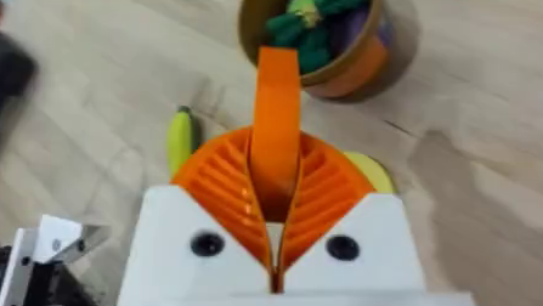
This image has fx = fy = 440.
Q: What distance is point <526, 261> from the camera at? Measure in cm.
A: 36.2 centimetres
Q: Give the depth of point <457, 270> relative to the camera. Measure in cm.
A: 38.5 centimetres
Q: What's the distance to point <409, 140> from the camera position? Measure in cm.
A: 43.0 centimetres
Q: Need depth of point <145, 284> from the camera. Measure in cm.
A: 12.7 centimetres
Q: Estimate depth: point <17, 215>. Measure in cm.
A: 70.6 centimetres
